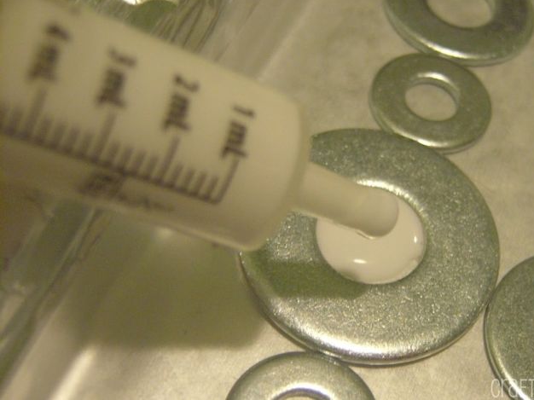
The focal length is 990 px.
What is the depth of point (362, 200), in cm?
11.0
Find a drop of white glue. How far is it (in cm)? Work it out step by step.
Location: (374, 249)
Endpoints: (321, 252), (424, 245)
Apparent span = √((424 - 321)² + (252 - 245)²) = 103 px
True span ≈ 1.3 cm
Distance from the camera = focal length × true span / apparent span = 990 × 1.3 / 103 = 12.5 cm
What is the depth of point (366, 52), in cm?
15.3
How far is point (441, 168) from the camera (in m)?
0.137
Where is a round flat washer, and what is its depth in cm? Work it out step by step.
Location: (399, 301)
Endpoints: (284, 332), (476, 188)
Apparent span = √((476 - 284)² + (332 - 188)²) = 240 px
True span ≈ 3.1 cm
Distance from the camera = focal length × true span / apparent span = 990 × 3.1 / 240 = 12.8 cm
